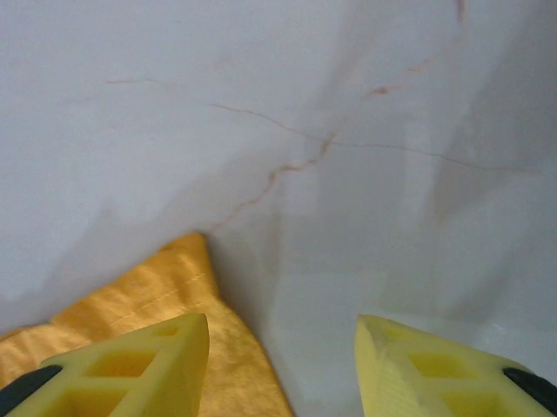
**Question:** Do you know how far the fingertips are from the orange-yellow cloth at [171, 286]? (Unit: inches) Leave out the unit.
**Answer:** 1.7

